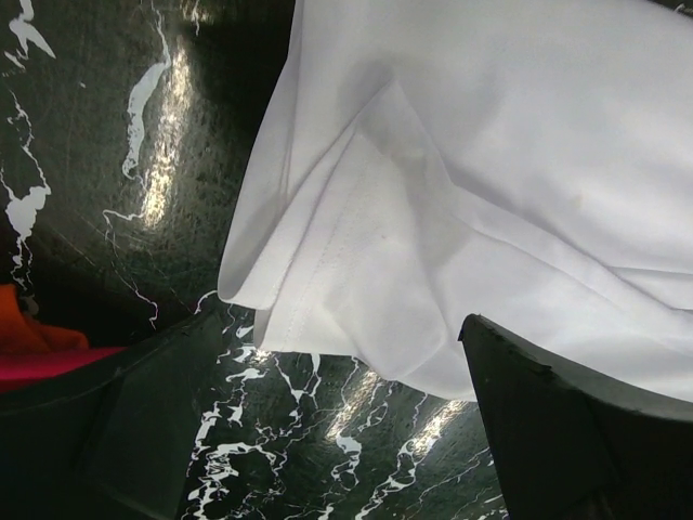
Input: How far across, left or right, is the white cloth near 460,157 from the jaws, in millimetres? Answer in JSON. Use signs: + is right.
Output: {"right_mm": 50}
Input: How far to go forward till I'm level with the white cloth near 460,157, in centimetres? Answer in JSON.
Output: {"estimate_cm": 7.2}
